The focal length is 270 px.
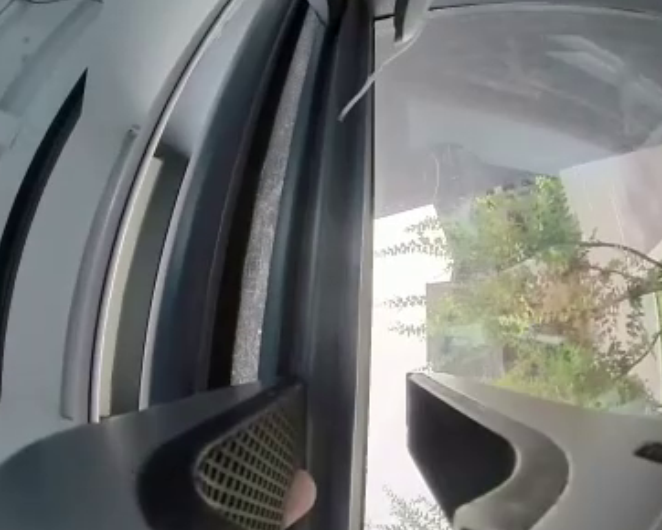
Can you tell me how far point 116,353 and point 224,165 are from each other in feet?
2.416

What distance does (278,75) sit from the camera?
0.570ft

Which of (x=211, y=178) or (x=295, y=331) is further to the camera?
(x=211, y=178)

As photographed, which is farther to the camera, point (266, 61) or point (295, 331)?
point (266, 61)

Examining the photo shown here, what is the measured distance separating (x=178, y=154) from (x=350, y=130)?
0.865 metres

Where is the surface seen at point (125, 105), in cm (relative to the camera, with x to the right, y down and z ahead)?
(-54.7, -39.7, 57.3)

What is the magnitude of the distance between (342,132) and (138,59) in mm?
632

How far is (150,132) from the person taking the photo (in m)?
0.214

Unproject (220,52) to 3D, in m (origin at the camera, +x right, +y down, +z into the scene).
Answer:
(-0.218, -0.390, 0.419)

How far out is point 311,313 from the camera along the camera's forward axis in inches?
4.86

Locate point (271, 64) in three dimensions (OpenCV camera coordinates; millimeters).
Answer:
(-48, -148, 176)

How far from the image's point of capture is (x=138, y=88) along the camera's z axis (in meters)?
0.522

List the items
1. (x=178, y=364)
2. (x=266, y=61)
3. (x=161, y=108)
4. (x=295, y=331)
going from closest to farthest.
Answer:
(x=295, y=331) → (x=178, y=364) → (x=266, y=61) → (x=161, y=108)

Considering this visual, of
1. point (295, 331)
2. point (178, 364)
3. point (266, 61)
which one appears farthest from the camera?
point (266, 61)

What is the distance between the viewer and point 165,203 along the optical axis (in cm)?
77.9

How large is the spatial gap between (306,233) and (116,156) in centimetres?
83.3

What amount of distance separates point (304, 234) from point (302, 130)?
0.060m

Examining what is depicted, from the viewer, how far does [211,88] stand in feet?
1.675

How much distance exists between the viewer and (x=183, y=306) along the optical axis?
0.476 feet

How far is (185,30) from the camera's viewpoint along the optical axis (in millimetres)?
386

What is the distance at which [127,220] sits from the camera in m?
0.197

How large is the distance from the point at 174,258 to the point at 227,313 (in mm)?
49
